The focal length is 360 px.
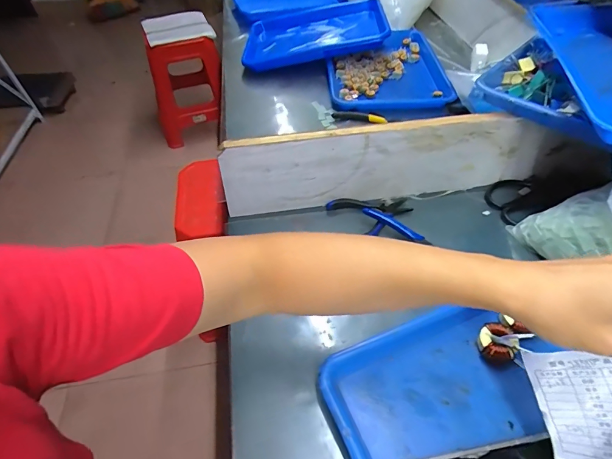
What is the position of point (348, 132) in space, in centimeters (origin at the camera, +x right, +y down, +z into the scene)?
(5.5, -12.5, 46.3)

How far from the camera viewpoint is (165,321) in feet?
0.74

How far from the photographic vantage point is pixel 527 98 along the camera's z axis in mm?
475

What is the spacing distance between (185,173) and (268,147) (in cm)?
63.1

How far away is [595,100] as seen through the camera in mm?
402

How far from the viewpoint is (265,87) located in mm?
799

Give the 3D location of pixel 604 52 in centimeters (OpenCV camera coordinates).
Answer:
(40.0, -23.8, 48.2)

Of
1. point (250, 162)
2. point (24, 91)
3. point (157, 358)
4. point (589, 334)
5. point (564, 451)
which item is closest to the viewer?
point (589, 334)

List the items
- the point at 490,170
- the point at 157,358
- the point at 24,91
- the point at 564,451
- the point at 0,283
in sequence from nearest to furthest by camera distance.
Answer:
the point at 0,283
the point at 564,451
the point at 490,170
the point at 157,358
the point at 24,91

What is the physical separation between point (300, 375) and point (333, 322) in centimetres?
7.2

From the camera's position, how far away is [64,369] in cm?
20.5

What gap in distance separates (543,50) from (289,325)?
518 millimetres

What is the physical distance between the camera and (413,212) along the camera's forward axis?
54.2 centimetres

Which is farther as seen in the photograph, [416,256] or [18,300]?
[416,256]

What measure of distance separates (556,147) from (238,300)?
1.732 ft

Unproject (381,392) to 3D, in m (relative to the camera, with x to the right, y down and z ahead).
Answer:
(0.078, 0.170, 0.375)

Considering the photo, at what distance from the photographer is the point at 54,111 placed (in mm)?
2252

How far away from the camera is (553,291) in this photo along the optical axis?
0.775ft

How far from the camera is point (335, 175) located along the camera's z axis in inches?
19.97

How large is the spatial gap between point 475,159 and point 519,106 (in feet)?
0.29

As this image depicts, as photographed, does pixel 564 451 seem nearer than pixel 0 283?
No

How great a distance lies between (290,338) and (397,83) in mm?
612

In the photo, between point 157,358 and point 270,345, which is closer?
point 270,345
